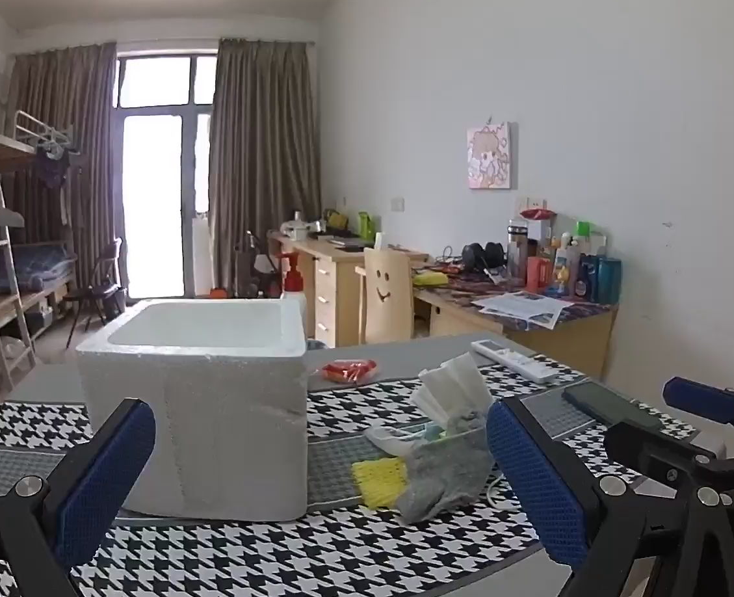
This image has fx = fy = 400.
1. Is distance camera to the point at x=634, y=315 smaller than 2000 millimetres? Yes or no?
Yes.
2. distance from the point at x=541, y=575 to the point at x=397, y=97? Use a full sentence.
From the point at x=541, y=575 to the point at x=397, y=97 it is 2678 millimetres.
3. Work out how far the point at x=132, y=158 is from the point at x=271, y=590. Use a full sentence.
A string stretched from the point at x=132, y=158 to the point at x=271, y=590 would measure 4195 millimetres.
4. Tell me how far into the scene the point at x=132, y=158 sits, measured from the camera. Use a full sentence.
In this image, the depth of the point at x=132, y=158 is roughly 3360 millimetres.
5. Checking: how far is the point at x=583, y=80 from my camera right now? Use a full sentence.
Relative to the camera, the point at x=583, y=80 sits at a depth of 1168 millimetres.
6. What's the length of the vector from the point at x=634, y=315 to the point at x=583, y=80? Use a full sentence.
The distance separating the point at x=634, y=315 and the point at x=583, y=80 is roughly 852 millimetres.
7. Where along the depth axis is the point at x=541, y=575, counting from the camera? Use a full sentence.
In camera coordinates, the point at x=541, y=575 has a depth of 242 millimetres.
